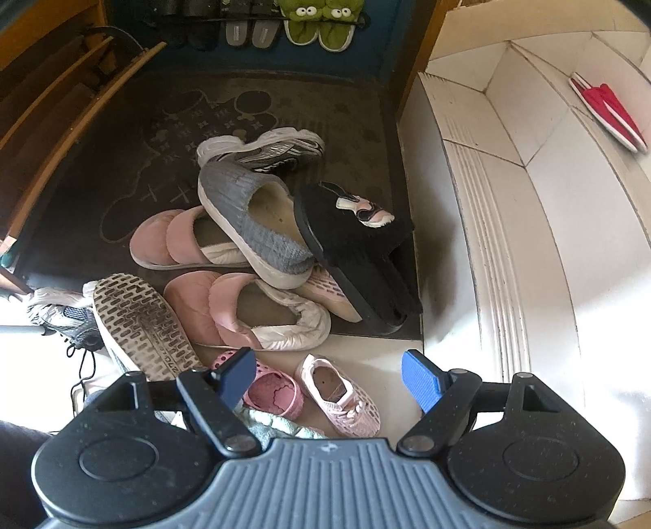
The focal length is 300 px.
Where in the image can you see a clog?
(273, 393)

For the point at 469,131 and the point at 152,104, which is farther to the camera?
the point at 152,104

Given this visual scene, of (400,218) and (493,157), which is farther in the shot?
(493,157)

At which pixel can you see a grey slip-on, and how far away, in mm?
(252, 220), 390 mm

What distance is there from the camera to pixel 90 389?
0.365 m

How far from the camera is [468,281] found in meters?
0.373

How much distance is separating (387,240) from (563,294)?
0.301 meters

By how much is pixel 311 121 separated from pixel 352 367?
0.592 meters

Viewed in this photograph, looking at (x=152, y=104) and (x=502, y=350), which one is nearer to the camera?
(x=502, y=350)

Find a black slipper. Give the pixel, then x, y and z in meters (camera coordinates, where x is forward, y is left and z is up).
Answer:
[358, 252], at (0.366, -0.035, 0.034)

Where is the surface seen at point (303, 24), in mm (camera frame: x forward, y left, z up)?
(624, 74, 721)

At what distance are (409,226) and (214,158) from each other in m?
0.377

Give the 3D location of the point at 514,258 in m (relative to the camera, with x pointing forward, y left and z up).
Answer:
(0.381, -0.266, 0.033)

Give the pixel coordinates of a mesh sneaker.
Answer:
[342, 401]

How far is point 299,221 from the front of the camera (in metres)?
0.394

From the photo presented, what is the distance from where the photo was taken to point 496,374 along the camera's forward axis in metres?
0.306

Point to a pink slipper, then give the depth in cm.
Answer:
(248, 313), 41.0 cm

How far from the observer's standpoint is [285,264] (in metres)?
0.397

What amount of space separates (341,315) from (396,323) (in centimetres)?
9.9

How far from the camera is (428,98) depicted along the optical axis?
1.740 ft

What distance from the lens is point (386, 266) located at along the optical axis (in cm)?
36.2

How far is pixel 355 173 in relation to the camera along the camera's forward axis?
636 millimetres

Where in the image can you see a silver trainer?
(265, 153)
